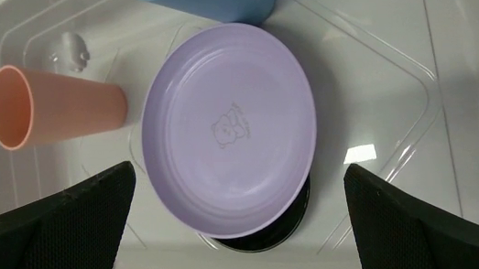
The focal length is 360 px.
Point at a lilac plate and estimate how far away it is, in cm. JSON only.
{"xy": [229, 117], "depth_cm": 36.2}
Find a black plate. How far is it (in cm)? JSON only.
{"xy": [272, 236], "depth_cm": 33.9}
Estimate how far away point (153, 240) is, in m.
0.445
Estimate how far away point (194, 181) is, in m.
0.376
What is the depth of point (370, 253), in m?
0.116
